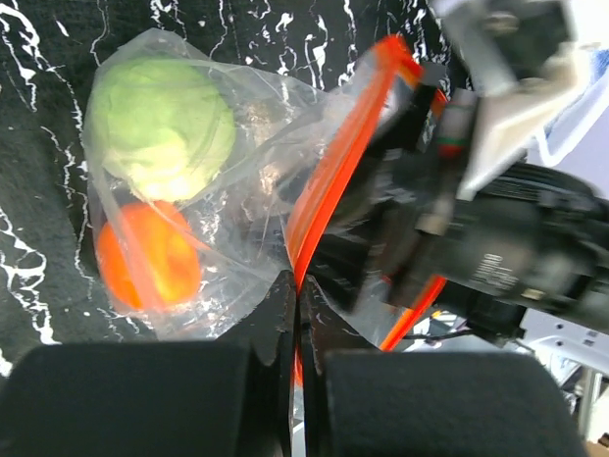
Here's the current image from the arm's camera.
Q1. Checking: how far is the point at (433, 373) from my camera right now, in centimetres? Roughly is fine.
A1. 3 centimetres

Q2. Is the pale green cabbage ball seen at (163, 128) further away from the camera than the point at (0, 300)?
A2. no

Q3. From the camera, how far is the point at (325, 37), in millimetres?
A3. 383 millimetres

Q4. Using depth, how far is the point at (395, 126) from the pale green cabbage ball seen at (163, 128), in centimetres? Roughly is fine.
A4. 14 centimetres

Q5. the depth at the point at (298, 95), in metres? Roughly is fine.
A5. 0.38 metres

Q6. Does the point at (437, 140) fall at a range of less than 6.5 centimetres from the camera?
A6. no

